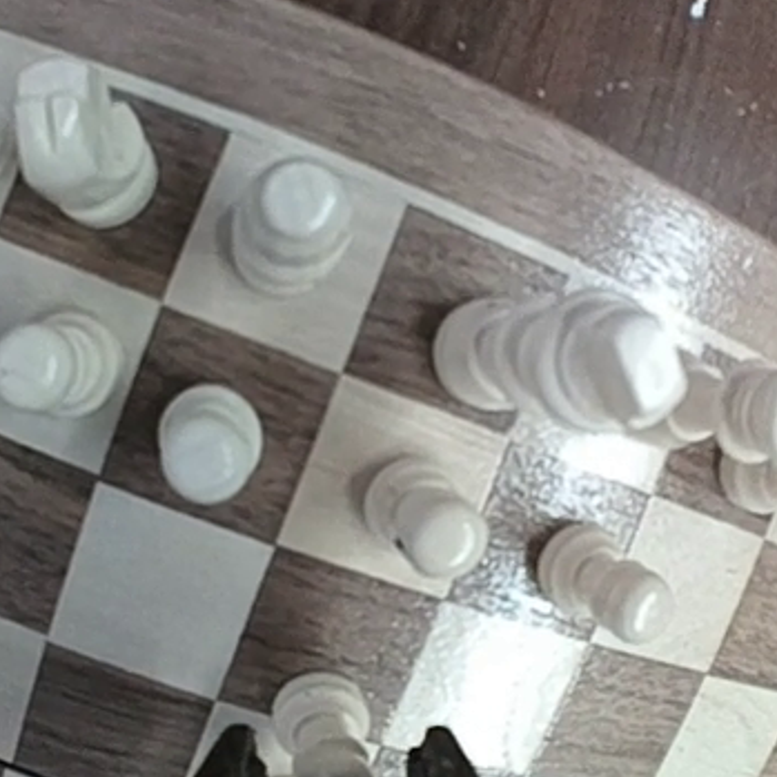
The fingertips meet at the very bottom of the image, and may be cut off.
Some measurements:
Question: Measure the sideways offset of the board at <486, 172> from the jaws. Answer in cm.
Answer: right: 2.4 cm

Question: How far is the board at <486, 172> from where the picture was taken? Answer in cm.
Answer: about 12.1 cm

